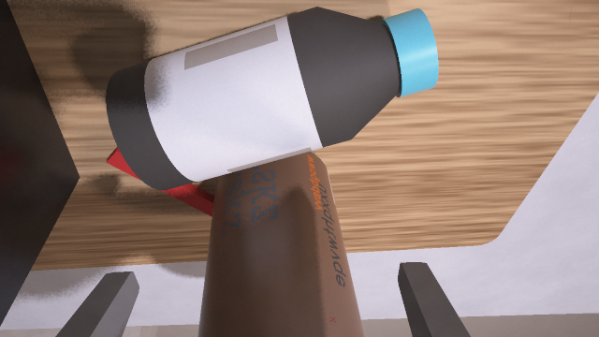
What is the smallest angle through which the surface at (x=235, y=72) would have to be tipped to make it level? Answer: 52°
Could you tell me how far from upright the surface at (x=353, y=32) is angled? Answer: 21°
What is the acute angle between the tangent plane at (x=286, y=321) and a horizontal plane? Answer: 90°
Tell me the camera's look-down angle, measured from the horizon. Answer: 47°
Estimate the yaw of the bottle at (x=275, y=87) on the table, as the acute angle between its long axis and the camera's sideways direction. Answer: 15°
